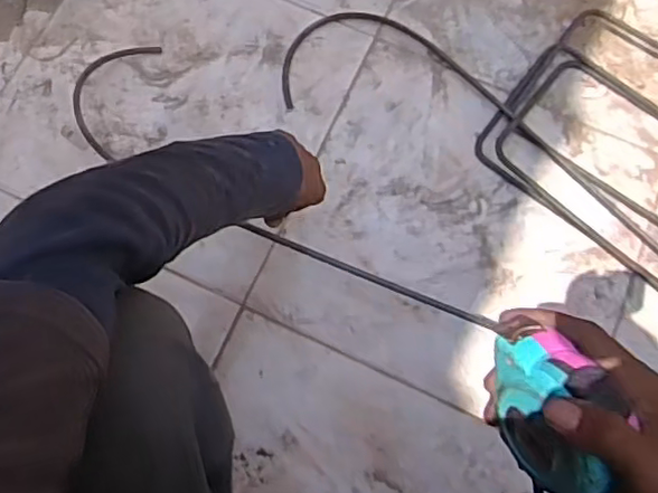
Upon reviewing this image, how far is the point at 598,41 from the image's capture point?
967 millimetres

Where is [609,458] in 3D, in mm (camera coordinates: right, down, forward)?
(129, 99, 353)

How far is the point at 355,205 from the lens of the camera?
0.866 meters

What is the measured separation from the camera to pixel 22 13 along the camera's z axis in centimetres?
89.3

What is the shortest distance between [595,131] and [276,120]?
40.4cm

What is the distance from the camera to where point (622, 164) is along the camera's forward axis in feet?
2.994

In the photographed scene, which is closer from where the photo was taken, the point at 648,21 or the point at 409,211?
the point at 409,211

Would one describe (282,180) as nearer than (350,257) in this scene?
Yes

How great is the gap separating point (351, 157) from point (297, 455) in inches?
14.25

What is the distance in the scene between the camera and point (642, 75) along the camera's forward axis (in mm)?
961

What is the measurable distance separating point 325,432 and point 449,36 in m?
0.532

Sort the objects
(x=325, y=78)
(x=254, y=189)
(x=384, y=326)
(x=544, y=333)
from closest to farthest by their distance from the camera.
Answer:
1. (x=544, y=333)
2. (x=254, y=189)
3. (x=384, y=326)
4. (x=325, y=78)

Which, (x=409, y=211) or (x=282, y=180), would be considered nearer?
(x=282, y=180)

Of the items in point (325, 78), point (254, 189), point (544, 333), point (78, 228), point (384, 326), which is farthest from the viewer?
point (325, 78)

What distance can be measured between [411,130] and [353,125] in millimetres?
73

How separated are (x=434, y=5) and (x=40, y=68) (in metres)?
0.527

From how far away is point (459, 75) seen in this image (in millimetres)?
925

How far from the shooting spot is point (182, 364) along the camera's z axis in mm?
419

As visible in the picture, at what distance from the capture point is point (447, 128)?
0.907 metres

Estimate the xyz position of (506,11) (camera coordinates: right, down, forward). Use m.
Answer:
(0.236, -0.319, 0.979)

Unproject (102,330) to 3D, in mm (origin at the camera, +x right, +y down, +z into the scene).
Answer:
(-110, 40, 331)

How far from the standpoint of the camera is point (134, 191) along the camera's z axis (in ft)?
1.290

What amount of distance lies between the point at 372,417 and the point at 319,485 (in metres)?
0.093
